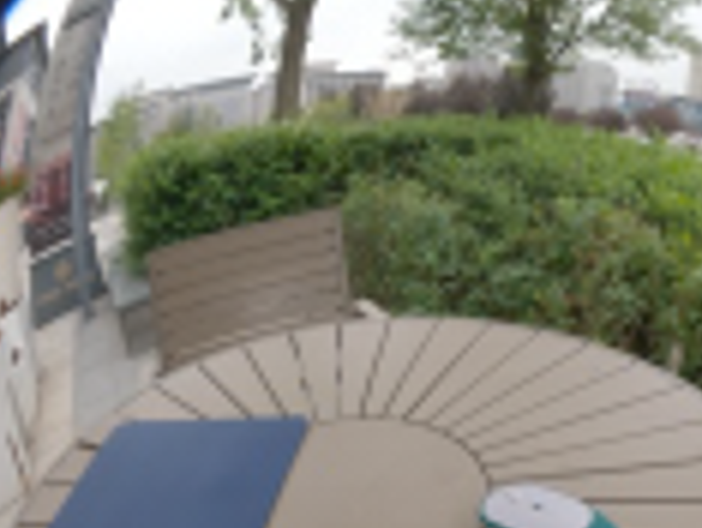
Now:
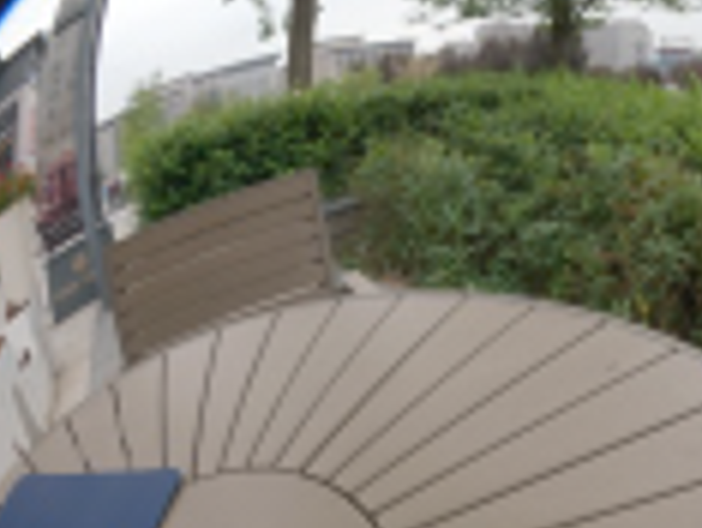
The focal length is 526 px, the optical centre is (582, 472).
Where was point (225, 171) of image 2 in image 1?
[215, 194]
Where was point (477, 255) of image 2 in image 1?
[450, 293]
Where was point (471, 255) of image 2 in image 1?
[445, 292]
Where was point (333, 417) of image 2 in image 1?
[418, 389]
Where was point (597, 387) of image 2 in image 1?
[589, 381]
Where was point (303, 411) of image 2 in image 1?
[393, 385]
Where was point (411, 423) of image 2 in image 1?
[474, 395]
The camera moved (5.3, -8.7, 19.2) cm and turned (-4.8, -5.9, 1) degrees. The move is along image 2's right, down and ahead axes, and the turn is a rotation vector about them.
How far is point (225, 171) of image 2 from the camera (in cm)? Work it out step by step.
Match in image 1: (215, 194)
Lens distortion: too large to triangulate
Estimated depth ≈ 211.9 cm
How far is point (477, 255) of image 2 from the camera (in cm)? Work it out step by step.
Match in image 1: (450, 293)
Lens distortion: too large to triangulate
Estimated depth ≈ 212.0 cm
